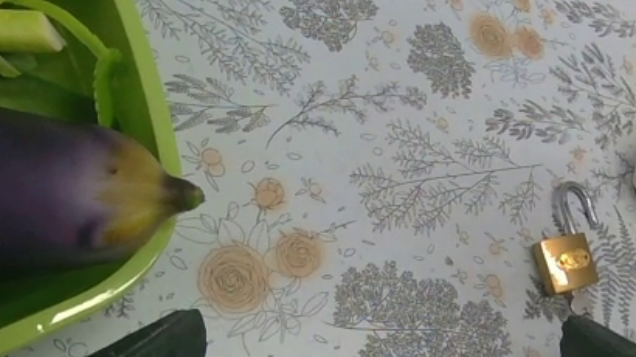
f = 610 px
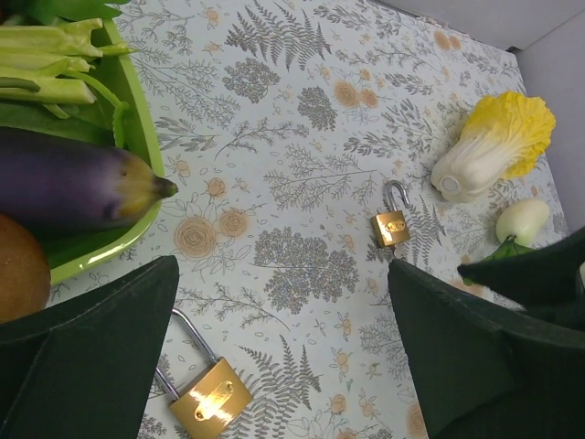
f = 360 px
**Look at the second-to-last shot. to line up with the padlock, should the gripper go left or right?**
right

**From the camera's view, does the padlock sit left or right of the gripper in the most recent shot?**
right

